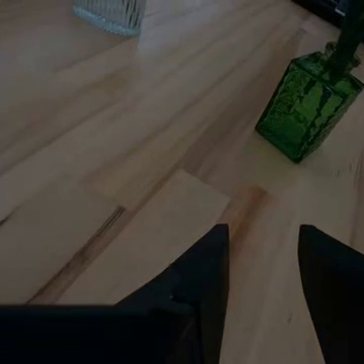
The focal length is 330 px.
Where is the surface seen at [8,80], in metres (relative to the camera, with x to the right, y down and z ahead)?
(-0.117, -0.070, 0.246)

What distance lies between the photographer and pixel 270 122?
0.28m

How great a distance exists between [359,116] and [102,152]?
12.07 inches

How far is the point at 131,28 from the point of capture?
13.05 inches

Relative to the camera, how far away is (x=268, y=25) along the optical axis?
0.47 m

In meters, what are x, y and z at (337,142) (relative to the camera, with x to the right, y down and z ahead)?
(0.159, -0.041, 0.315)

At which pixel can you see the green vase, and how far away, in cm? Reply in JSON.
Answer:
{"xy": [307, 101], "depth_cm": 24.6}

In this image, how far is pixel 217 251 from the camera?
83mm

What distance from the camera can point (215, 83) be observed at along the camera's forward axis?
0.32 m

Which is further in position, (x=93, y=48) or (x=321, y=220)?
(x=93, y=48)

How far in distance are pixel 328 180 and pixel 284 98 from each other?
0.264 ft

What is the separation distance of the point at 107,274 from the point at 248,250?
8.4 centimetres

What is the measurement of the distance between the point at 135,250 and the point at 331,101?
0.577ft

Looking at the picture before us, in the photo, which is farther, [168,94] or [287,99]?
[168,94]

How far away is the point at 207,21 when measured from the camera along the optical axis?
412 millimetres

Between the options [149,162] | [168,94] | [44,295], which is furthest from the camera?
[168,94]

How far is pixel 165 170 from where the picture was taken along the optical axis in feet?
0.75

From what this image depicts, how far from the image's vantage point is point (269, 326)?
0.17m
